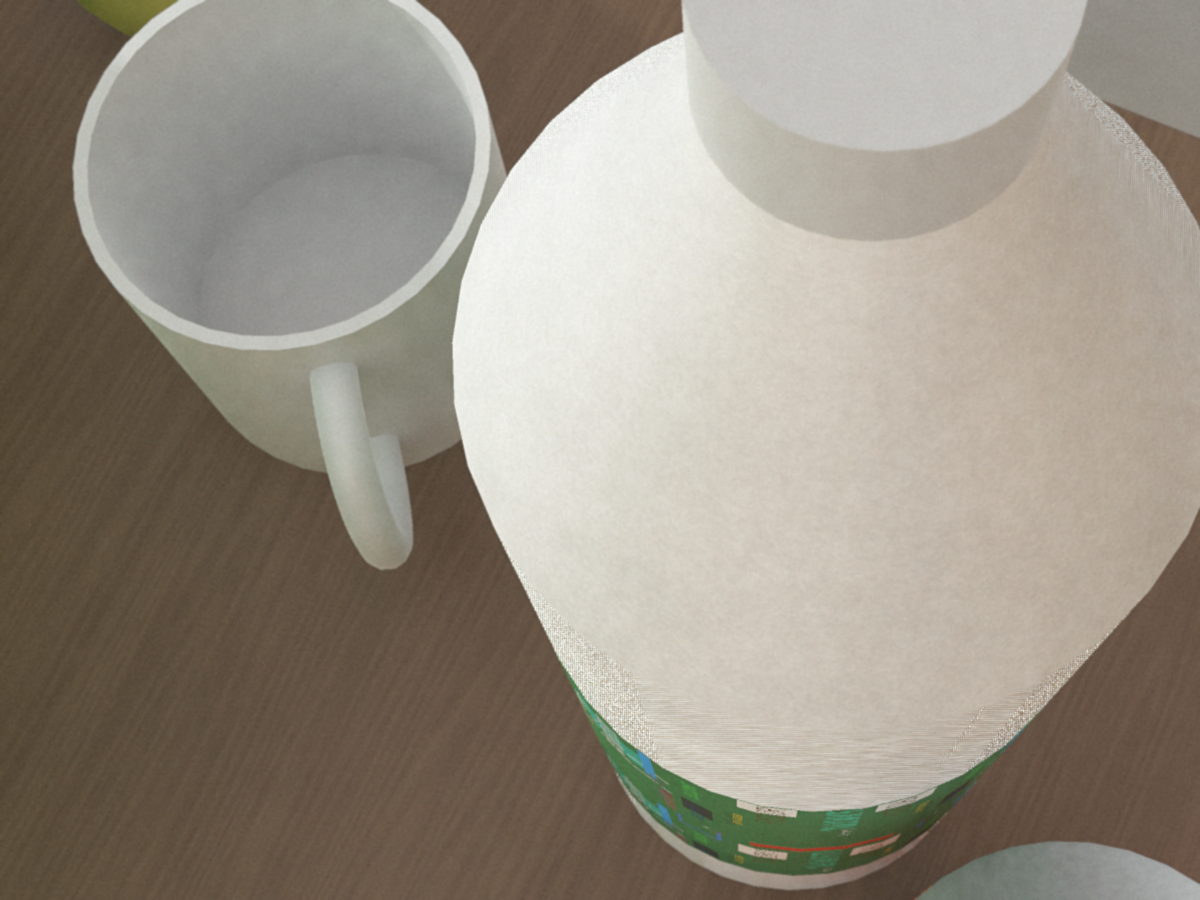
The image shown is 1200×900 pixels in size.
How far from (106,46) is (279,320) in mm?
98

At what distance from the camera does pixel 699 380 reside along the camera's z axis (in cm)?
17.0

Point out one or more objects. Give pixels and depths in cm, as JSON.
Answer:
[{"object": "mug", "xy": [300, 226], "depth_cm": 47.4}]

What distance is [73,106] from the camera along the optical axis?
19.47 inches

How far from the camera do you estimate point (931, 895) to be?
0.943 ft

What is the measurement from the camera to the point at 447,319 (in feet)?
1.30

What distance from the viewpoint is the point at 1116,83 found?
1.993ft

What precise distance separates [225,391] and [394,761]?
0.314 feet

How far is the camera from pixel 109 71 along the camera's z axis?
0.40 meters

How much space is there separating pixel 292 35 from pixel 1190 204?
8.78 inches

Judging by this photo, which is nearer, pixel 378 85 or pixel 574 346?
pixel 574 346

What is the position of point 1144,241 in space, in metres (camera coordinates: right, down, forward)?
(0.054, -0.021, 0.183)

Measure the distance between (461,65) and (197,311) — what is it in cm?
11.6

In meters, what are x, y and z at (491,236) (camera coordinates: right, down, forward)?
(-0.012, -0.024, 0.212)

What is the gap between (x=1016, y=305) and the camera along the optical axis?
6.41 inches

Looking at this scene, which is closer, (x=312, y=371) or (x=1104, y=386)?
(x=1104, y=386)

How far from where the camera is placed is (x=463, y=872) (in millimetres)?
427

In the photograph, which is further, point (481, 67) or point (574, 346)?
point (481, 67)
